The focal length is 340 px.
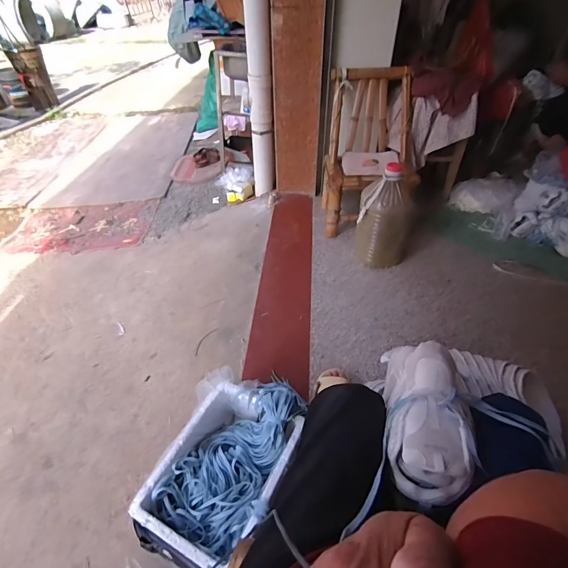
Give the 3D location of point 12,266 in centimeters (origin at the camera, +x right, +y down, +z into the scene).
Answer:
(-133.8, -8.6, 166.8)

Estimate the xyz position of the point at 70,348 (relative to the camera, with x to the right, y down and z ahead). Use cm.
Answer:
(-80.5, 24.5, 128.0)

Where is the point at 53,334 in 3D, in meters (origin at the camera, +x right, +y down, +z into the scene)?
(-0.915, 0.201, 1.348)

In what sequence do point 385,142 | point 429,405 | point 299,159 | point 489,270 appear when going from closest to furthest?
point 429,405 < point 489,270 < point 385,142 < point 299,159

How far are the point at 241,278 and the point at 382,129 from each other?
0.95m

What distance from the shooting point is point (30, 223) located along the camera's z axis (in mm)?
1939

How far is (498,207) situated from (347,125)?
2.599ft

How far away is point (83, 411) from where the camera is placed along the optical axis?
1084 millimetres

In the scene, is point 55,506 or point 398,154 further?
point 398,154

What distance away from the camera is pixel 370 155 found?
1.57 meters

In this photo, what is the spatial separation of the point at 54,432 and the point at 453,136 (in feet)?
6.34

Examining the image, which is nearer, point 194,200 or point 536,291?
point 536,291

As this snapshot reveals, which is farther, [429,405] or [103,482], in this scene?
[103,482]

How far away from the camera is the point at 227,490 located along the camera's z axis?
2.404 ft

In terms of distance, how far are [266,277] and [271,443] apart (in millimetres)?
759

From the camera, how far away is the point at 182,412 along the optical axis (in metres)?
1.04

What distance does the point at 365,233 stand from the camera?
1373 millimetres

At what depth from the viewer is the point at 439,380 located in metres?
0.53

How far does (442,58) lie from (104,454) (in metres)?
2.27

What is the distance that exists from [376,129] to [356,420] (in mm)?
1444

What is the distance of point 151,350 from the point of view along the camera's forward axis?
4.015ft

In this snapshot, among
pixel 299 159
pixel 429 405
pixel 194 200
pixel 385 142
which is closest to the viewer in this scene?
pixel 429 405

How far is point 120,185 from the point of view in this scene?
219.7 cm
